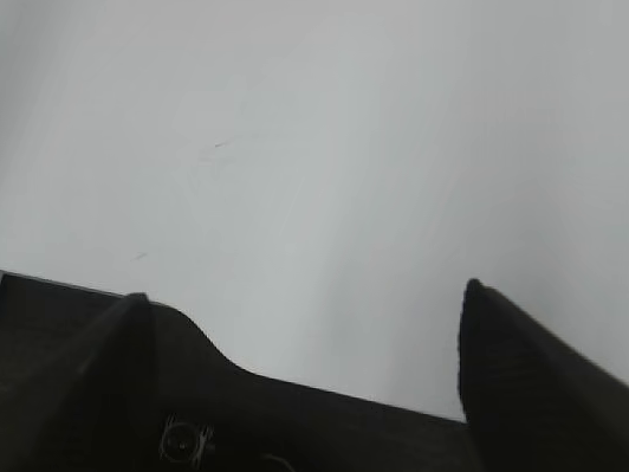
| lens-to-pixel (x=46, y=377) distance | 9 cm. |
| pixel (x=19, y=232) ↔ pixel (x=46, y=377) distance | 29 cm. |
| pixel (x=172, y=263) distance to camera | 33 cm. |
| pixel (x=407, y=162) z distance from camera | 33 cm. |
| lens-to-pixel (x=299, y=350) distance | 31 cm. |
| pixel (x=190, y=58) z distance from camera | 37 cm. |
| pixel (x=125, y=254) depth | 33 cm. |
